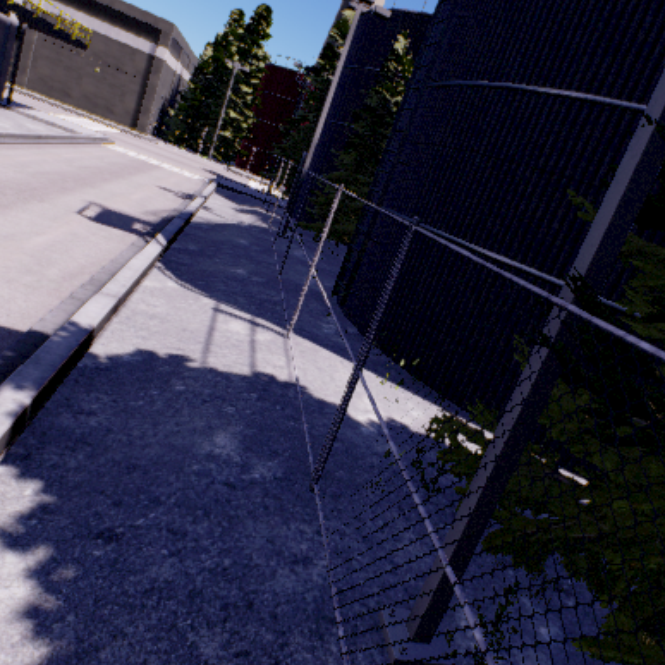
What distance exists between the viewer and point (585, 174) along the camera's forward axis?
917cm

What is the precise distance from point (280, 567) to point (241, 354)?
16.6 ft

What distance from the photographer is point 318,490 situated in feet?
20.3

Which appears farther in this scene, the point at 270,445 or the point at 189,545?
the point at 270,445

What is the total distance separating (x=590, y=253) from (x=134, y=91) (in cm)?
6151

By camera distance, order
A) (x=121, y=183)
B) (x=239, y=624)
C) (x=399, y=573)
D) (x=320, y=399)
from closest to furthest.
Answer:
1. (x=239, y=624)
2. (x=399, y=573)
3. (x=320, y=399)
4. (x=121, y=183)

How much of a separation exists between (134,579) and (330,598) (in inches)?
62.1

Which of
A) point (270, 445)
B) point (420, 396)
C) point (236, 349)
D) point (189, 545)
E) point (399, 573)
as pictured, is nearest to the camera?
point (189, 545)

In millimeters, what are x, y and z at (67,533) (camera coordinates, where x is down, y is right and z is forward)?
(1692, -2200, 4856)

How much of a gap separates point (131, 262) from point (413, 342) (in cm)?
606

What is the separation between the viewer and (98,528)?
4946 millimetres

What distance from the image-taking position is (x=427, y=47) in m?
13.1

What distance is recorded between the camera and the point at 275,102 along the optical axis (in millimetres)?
62702

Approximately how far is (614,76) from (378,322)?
271 inches

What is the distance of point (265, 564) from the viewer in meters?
4.89

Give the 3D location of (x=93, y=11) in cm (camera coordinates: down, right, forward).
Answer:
(-3020, -2216, 5392)

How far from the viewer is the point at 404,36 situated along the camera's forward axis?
25689 mm

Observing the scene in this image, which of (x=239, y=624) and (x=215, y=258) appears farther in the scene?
(x=215, y=258)

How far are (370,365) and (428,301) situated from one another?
1.83 metres

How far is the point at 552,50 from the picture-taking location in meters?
9.76

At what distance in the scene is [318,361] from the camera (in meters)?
10.4

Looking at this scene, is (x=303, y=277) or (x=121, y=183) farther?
(x=121, y=183)

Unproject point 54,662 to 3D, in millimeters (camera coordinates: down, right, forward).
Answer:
(2176, -1814, 3814)
